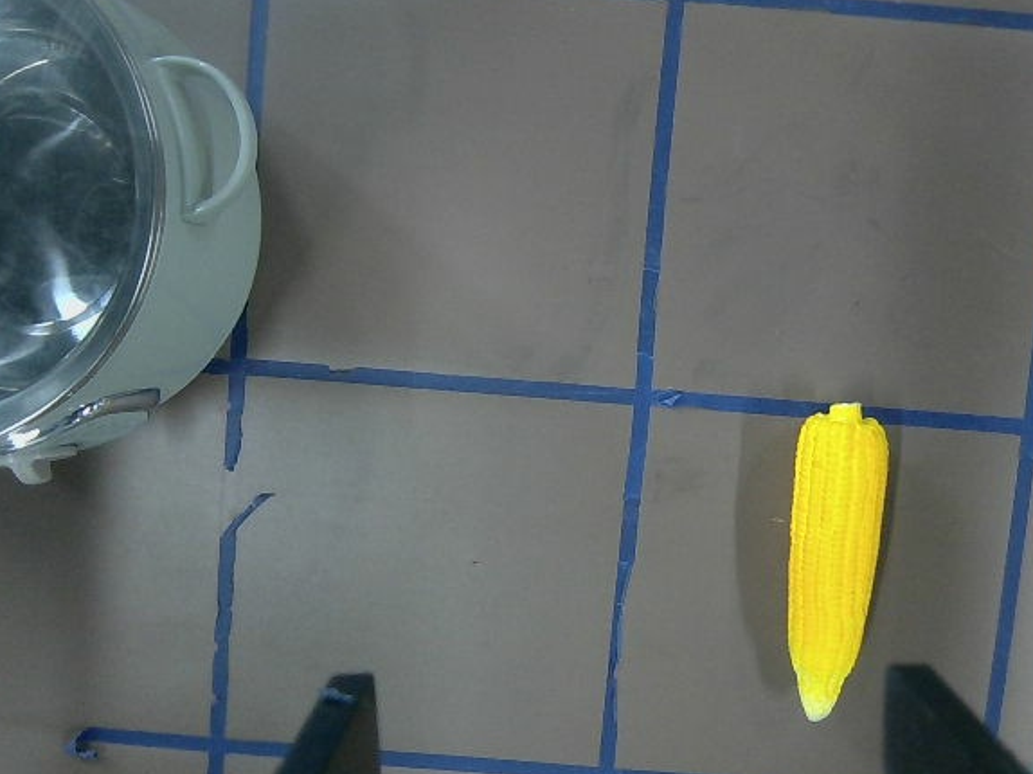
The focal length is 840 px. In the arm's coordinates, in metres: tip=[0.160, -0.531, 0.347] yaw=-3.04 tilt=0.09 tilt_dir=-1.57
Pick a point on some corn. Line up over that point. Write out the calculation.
Corn: at (837, 558)
Going straight down, the gripper lands at: (583, 478)
Offset right in the image ~ 0.138 m
Offset up in the image ~ -0.042 m
Image right, in the arm's axes = (cos(yaw), sin(yaw)) = (cos(-3.04), sin(-3.04)) = (-0.995, -0.101)
Image up, in the arm's axes = (-sin(yaw), cos(yaw)) = (0.101, -0.995)
Move = offset right * image right + offset up * image up = 0.138 * (-0.995, -0.101) + (-0.042) * (0.101, -0.995) = (-0.142, 0.028) m
New position = tip + move = (0.160, -0.531) + (-0.142, 0.028) = (0.018, -0.503) m
Distance to move = sqrt((-0.142)**2 + 0.028**2) = 0.145 m
Lined up already (within 0.02 m)? 0.145 >= 0.02, so no
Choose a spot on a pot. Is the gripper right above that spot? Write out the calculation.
Pot: at (180, 261)
Going straight down, the gripper lands at: (583, 478)
Offset right in the image ~ -0.180 m
Offset up in the image ~ 0.116 m
Image right, in the arm's axes = (cos(yaw), sin(yaw)) = (cos(-3.04), sin(-3.04)) = (-0.995, -0.101)
Image up, in the arm's axes = (-sin(yaw), cos(yaw)) = (0.101, -0.995)
Move = offset right * image right + offset up * image up = -0.180 * (-0.995, -0.101) + 0.116 * (0.101, -0.995) = (0.191, -0.097) m
New position = tip + move = (0.160, -0.531) + (0.191, -0.097) = (0.351, -0.628) m
Distance to move = sqrt(0.191**2 + (-0.097)**2) = 0.214 m
Lined up (within 0.02 m)? 0.214 >= 0.02, so no
